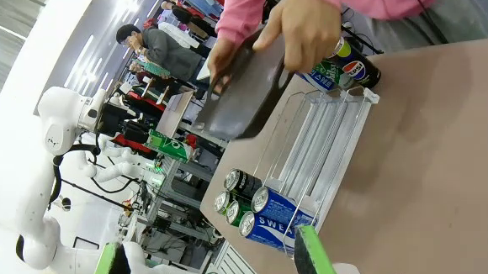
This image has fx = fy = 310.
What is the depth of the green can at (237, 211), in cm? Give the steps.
Real span ≈ 5.5 cm
Edges: (228, 223), (244, 202)
Span in pixels = √((244 − 228)² + (223 − 202)²) = 26 px
Distance from the camera = focal length × real span / span in pixels = 310 × 5.5 / 26 = 65.6 cm
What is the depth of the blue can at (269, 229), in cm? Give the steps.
Real span ≈ 5.0 cm
Edges: (264, 244), (273, 220)
Span in pixels = √((273 − 264)² + (244 − 220)²) = 26 px
Distance from the camera = focal length × real span / span in pixels = 310 × 5.0 / 26 = 59.6 cm
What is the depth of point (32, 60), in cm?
376.8
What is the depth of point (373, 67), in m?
0.593
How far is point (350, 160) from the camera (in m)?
0.596
